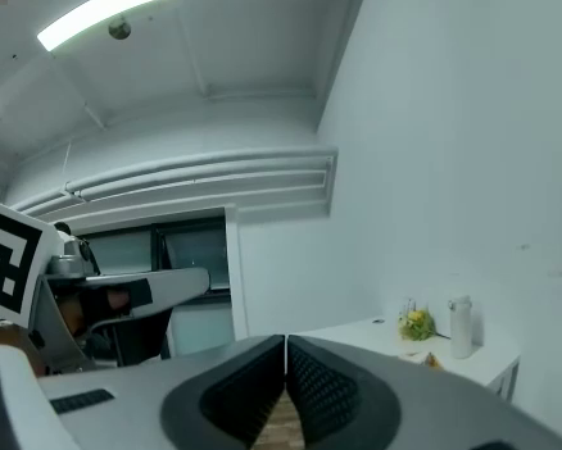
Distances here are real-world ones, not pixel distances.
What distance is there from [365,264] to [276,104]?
6.336 ft

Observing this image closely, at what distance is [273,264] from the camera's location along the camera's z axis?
1.700 metres

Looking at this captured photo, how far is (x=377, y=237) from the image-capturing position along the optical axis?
1.043 metres

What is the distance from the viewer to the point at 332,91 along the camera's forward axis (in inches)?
55.76

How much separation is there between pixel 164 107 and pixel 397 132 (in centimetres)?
249.1

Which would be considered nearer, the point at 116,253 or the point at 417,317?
the point at 417,317

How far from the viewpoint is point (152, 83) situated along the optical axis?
170.7 cm

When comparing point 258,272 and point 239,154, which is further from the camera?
point 258,272

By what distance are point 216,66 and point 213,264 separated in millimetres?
2137

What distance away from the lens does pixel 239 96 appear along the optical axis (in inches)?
79.58

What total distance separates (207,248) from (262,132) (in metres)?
1.360

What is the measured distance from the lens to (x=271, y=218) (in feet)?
5.935

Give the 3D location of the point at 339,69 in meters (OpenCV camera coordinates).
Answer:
(0.429, -1.180, 1.231)

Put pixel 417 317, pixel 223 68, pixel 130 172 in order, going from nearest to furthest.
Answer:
pixel 417 317
pixel 130 172
pixel 223 68

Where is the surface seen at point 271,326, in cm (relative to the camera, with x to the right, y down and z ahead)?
(-8.8, 88.6, 156.2)

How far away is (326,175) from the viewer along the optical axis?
1.763 metres

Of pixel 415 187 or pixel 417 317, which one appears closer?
pixel 417 317

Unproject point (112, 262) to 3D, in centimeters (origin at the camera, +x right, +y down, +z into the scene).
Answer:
(-205.9, 41.6, 191.0)

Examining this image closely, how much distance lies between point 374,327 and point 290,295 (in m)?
0.900

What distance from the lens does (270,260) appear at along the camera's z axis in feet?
5.604

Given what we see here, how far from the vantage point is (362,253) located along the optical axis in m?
1.246

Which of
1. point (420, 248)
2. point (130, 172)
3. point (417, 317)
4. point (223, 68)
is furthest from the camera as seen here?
point (223, 68)

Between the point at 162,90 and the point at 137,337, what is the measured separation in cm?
267.2
